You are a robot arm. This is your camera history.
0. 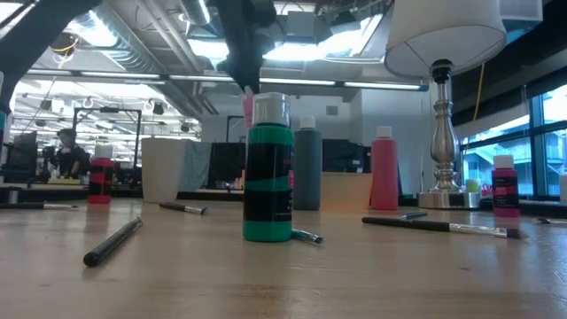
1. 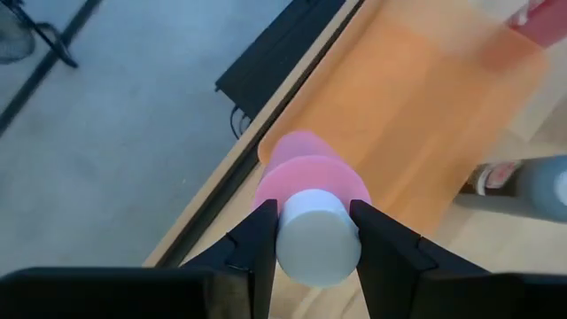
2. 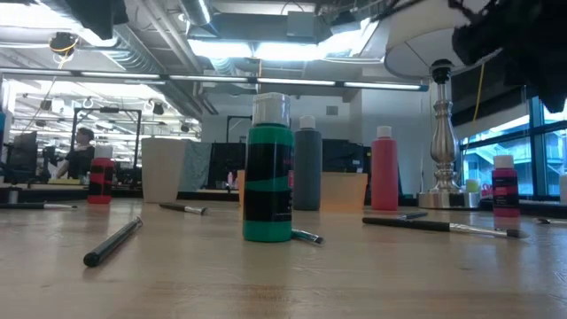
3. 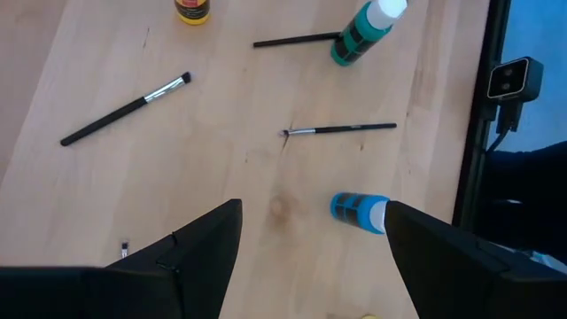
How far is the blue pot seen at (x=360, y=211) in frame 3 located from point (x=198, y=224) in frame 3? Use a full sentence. The Euclidean distance from the blue pot seen at (x=360, y=211) in frame 3 to point (x=198, y=224) in frame 3 measures 0.199 meters.
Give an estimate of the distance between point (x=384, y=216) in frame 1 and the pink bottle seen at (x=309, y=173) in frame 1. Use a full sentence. Taking depth into account, point (x=384, y=216) in frame 1 and the pink bottle seen at (x=309, y=173) in frame 1 are 0.034 meters apart.
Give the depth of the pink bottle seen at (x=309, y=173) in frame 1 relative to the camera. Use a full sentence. The camera sees the pink bottle seen at (x=309, y=173) in frame 1 at a depth of 0.112 meters.
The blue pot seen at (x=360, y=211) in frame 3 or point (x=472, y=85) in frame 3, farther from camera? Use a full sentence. Of the blue pot seen at (x=360, y=211) in frame 3 and point (x=472, y=85) in frame 3, the more distant from the viewpoint is point (x=472, y=85) in frame 3.
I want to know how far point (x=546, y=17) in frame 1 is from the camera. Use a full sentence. The estimated depth of point (x=546, y=17) in frame 1 from the camera is 0.257 meters.
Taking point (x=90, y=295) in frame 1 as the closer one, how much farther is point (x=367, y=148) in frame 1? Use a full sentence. With point (x=90, y=295) in frame 1 set to zero depth, point (x=367, y=148) in frame 1 sits at 0.315 meters.
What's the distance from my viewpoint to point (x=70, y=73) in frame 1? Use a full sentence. Point (x=70, y=73) in frame 1 is at a depth of 1.331 meters.
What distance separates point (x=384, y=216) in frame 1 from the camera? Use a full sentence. Looking through the camera, point (x=384, y=216) in frame 1 is about 0.089 meters away.
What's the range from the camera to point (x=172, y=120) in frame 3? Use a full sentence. The camera's distance to point (x=172, y=120) in frame 3 comes out to 0.286 meters.
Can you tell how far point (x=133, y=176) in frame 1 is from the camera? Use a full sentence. The distance from the camera to point (x=133, y=176) in frame 1 is 1.261 meters.
